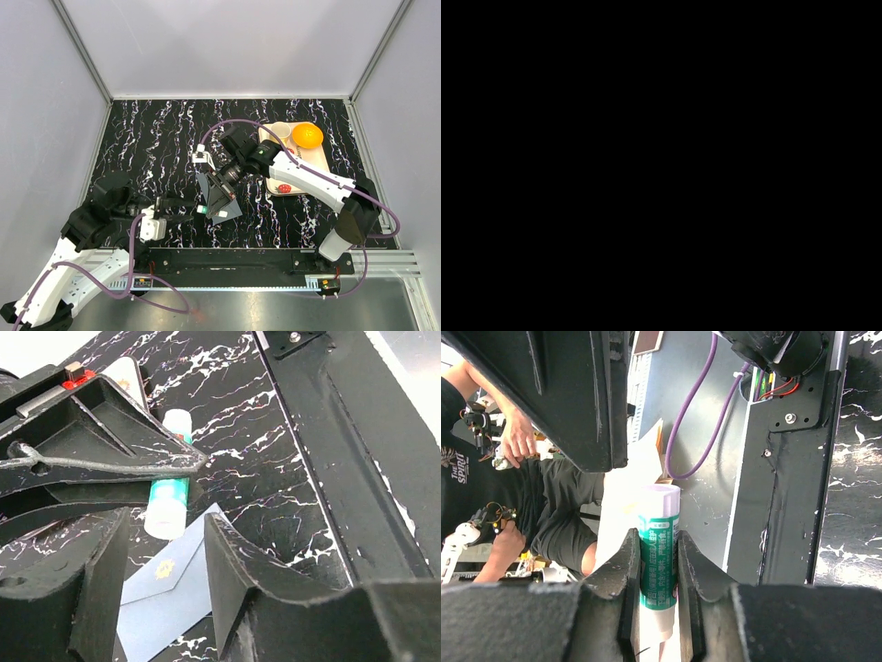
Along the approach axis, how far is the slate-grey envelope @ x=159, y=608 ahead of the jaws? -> 8.6 centimeters
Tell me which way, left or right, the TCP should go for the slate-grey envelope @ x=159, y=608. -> left
